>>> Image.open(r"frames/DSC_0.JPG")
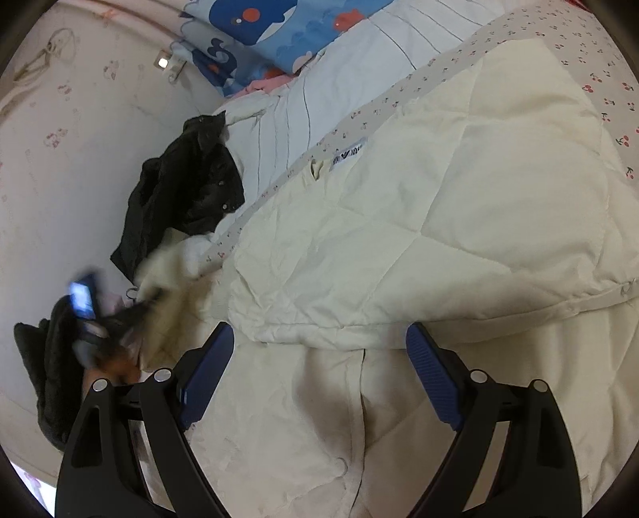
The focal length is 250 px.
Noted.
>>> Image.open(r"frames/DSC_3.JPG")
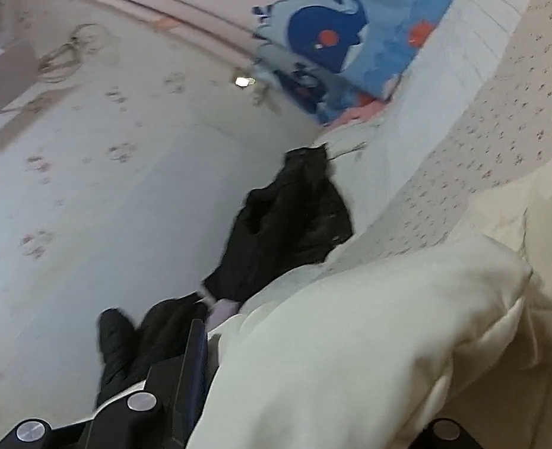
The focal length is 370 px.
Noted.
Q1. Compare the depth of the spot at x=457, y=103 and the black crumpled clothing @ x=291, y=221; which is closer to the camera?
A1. It looks like the spot at x=457, y=103 is nearer.

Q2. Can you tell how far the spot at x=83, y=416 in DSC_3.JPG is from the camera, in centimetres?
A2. Somewhere near 91.8 centimeters.

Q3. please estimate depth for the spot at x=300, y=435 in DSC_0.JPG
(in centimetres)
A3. I'd estimate 15.9 centimeters.

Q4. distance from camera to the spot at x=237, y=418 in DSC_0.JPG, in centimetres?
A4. 22.1 centimeters from the camera.

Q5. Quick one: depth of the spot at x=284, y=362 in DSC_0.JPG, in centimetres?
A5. It's about 20.4 centimeters away.

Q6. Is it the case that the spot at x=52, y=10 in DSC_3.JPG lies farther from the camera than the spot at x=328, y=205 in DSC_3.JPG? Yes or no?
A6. yes

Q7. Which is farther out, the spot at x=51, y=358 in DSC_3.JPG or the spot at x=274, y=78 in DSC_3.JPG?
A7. The more distant is the spot at x=274, y=78 in DSC_3.JPG.

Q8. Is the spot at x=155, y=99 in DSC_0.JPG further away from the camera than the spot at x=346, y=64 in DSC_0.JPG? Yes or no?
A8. yes

